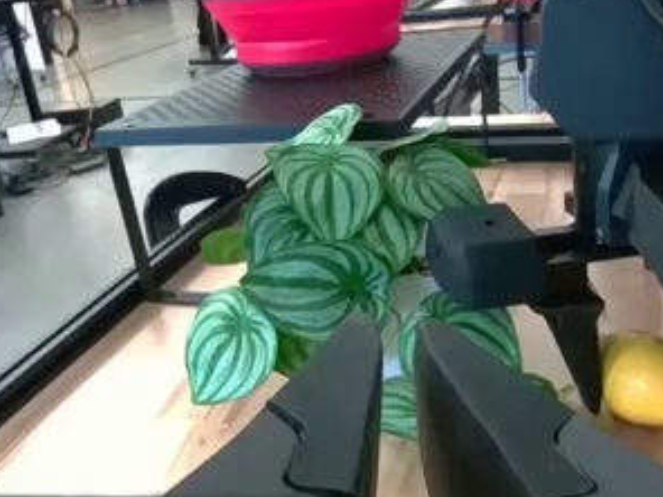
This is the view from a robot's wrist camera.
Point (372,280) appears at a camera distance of 0.356 m.
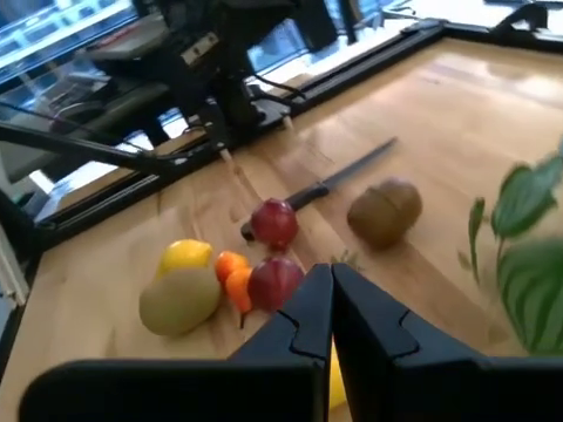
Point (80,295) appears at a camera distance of 0.449 m.
